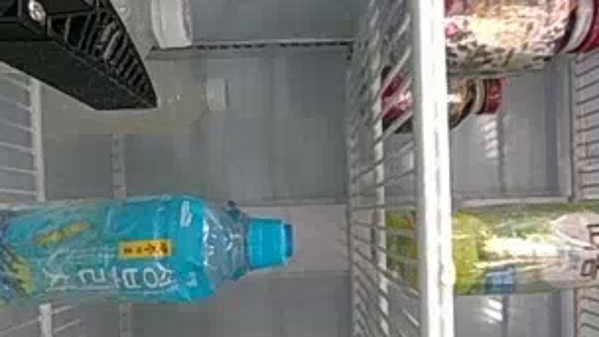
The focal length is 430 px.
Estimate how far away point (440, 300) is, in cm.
19.7
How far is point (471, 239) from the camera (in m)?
0.25
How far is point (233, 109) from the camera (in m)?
0.53
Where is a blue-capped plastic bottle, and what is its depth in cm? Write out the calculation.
Location: (142, 249)
Edges: (123, 199), (126, 299)
Span in the image = sqrt((126 - 123)**2 + (299 - 199)**2) = 100 px
Physical span ~ 5.9 cm
Distance from the camera = focal length * physical span / span in the image = 430 * 5.9 / 100 = 25.4 cm
